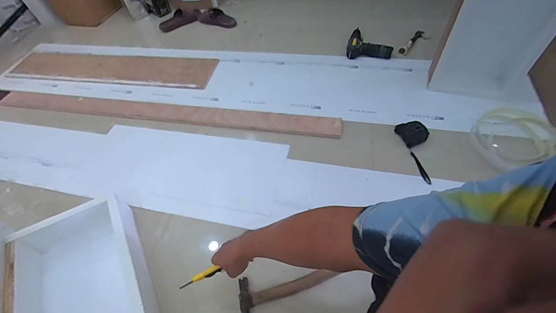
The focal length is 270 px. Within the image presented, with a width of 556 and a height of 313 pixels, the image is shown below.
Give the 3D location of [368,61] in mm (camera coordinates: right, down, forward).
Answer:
(370, -389, 1118)

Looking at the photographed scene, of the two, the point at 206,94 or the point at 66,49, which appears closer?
the point at 206,94

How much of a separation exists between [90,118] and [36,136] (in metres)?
0.192

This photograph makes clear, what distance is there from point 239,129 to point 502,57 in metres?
0.895

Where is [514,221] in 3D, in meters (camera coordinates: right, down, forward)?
(0.175, 0.048, 0.202)

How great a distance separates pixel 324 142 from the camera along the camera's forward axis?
3.147 feet

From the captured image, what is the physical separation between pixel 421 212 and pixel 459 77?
3.028ft

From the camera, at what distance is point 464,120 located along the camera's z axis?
106.6 centimetres

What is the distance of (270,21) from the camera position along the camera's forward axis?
1.738 metres

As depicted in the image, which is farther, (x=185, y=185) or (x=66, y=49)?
(x=66, y=49)

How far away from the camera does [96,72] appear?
1.306 meters

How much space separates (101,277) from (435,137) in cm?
104.4

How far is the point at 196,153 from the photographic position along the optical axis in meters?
0.972

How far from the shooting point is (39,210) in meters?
0.905

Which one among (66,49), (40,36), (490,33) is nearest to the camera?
(490,33)

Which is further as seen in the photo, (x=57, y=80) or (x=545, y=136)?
(x=57, y=80)

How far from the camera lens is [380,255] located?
0.282m

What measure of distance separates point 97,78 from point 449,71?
1457 mm

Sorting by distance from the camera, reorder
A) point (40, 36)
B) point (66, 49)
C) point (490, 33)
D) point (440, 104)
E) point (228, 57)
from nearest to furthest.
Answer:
point (490, 33)
point (440, 104)
point (228, 57)
point (66, 49)
point (40, 36)

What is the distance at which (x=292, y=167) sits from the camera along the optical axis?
2.888 feet

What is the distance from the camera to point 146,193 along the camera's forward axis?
35.26 inches

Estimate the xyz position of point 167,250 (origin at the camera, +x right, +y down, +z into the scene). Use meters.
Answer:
(-0.310, 0.264, 0.763)

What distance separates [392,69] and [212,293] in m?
1.011
